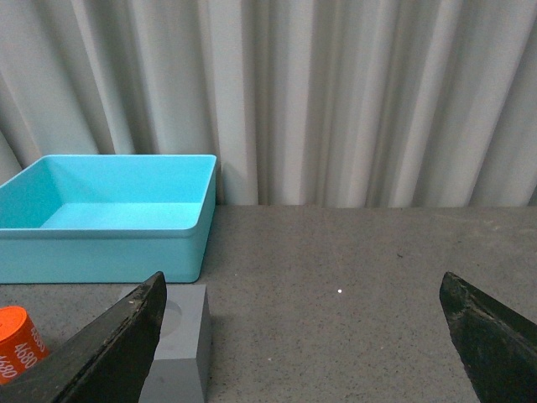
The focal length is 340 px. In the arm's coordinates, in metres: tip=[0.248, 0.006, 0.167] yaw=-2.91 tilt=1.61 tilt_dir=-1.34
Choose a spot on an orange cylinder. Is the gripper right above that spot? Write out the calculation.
Orange cylinder: at (23, 348)
Spot straight below the gripper: below the image
Gap right in the image ≈ -0.240 m
Gap up in the image ≈ 0.131 m
Image right, in the arm's axes = (cos(yaw), sin(yaw)) = (cos(-2.91), sin(-2.91)) = (-0.973, -0.230)
Image up, in the arm's axes = (-sin(yaw), cos(yaw)) = (0.230, -0.973)
Move = gap right × image right + gap up × image up = -0.240 × (-0.973, -0.230) + 0.131 × (0.230, -0.973) = (0.264, -0.072) m
Target = tip + move = (0.248, 0.006) + (0.264, -0.072) = (0.512, -0.066) m
Length of the move = √(0.264² + (-0.072)²) = 0.274 m
Lined up (within 0.02 m)? 0.274 ≥ 0.02, so no
